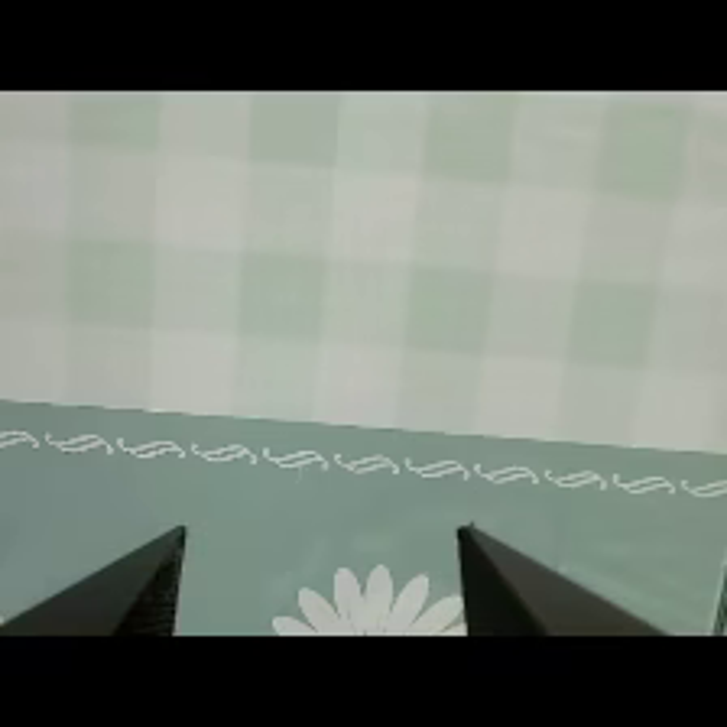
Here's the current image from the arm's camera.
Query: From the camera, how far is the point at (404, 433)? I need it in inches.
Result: 14.7 in
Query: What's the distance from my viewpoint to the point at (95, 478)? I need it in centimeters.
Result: 37.0 cm
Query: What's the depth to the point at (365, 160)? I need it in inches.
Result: 13.6 in
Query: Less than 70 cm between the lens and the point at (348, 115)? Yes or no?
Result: yes
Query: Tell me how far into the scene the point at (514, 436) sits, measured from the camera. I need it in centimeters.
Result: 37.7 cm
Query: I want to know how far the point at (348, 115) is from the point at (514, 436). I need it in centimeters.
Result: 17.5 cm
